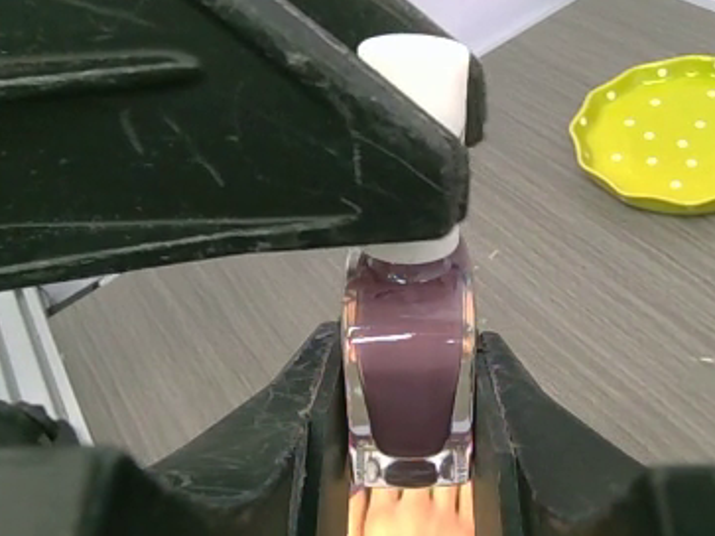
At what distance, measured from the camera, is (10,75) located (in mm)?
91

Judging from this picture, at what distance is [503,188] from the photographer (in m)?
0.662

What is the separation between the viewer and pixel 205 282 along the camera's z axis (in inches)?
27.40

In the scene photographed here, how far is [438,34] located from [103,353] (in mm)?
604

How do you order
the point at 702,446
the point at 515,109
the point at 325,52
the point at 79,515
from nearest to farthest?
the point at 79,515, the point at 325,52, the point at 702,446, the point at 515,109

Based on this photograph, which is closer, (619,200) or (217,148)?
(217,148)

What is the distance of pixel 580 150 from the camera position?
625mm

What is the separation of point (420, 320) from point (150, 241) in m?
0.038

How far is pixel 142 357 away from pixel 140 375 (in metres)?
0.018

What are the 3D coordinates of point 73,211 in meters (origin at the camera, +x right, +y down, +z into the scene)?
(-0.035, -0.007, 0.100)

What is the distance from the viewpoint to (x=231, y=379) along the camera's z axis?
0.608 m

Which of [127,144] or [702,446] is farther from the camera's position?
[702,446]

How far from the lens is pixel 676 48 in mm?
721

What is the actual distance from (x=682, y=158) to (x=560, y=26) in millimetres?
269

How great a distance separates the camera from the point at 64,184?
3.84 inches

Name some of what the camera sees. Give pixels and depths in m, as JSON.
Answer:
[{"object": "purple nail polish bottle", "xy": [408, 357], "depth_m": 0.110}]

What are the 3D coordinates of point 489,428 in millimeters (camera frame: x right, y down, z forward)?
(18, 21, 102)

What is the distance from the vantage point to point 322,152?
0.095 metres
